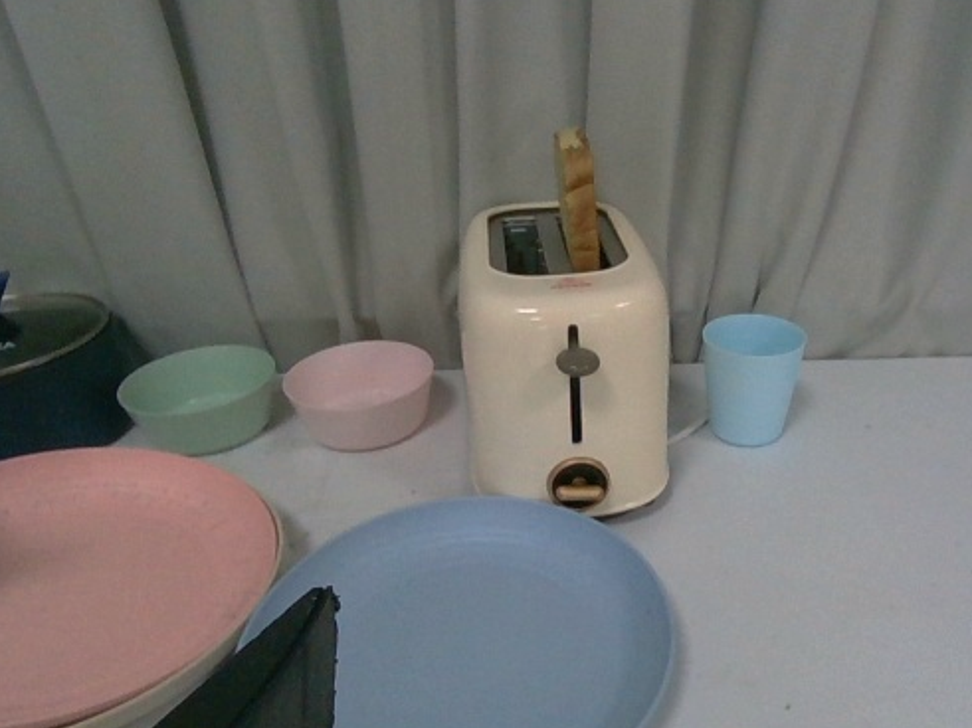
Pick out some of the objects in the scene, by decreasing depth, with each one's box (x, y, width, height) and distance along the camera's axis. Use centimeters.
- pink bowl: [283, 340, 151, 111], 68.1 cm
- green bowl: [117, 344, 160, 111], 67.8 cm
- light blue cup: [703, 315, 103, 132], 57.0 cm
- bread slice: [554, 127, 46, 146], 49.7 cm
- cream toaster: [459, 202, 210, 314], 45.5 cm

